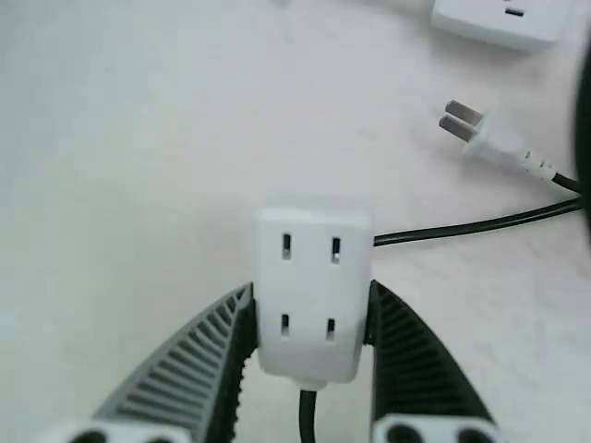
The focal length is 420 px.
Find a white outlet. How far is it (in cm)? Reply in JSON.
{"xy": [526, 25], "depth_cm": 16.1}
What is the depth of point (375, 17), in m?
0.192
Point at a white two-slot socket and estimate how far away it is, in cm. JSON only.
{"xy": [312, 239], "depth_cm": 11.1}
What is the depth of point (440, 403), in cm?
8.1
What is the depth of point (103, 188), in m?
0.255
